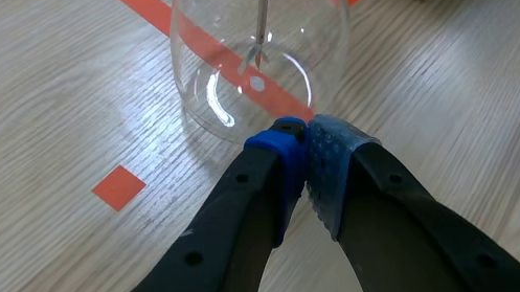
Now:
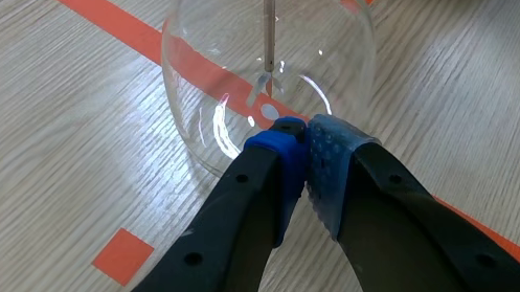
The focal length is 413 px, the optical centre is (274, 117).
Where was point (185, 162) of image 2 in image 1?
[179, 117]
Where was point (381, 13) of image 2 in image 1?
[364, 11]
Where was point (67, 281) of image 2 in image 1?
[70, 202]
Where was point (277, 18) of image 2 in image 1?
out of view
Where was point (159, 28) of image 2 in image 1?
[168, 2]
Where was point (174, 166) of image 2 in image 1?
[169, 120]
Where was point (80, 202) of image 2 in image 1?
[85, 140]
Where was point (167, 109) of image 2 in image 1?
[168, 71]
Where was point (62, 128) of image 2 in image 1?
[74, 77]
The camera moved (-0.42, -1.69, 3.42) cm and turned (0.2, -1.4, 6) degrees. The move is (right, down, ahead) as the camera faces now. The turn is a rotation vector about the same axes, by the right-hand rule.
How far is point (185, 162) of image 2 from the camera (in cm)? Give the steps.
Same point in image 1: (179, 117)
Lens distortion: small
Without the rotation = (179, 117) rotated by (-0.2, 1.4, -6) degrees = (190, 128)
Disparity in y = 128 − 162 = -34 px
Pixels from centre = 128 − 117 = 11 px
Depth = (focal length × move down − pixels from centre × move ahead) ÷ disparity = (413 × (-1.69) − 11 × 3.42) ÷ (-34) = (-697.97 − 37.62) ÷ (-34) = -735.59 ÷ (-34) = 21.6 cm
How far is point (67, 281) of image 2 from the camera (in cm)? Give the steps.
Same point in image 1: (70, 202)
Lens distortion: small
Without the rotation = (70, 202) rotated by (-0.2, 1.4, -6) degrees = (92, 223)
Disparity in y = 223 − 281 = -58 px
Pixels from centre = 223 − 117 = 106 px
Depth = (focal length × move down − pixels from centre × move ahead) ÷ disparity = (413 × (-1.69) − 106 × 3.42) ÷ (-58) = (-697.97 − 362.52) ÷ (-58) = -1060.49 ÷ (-58) = 18.3 cm
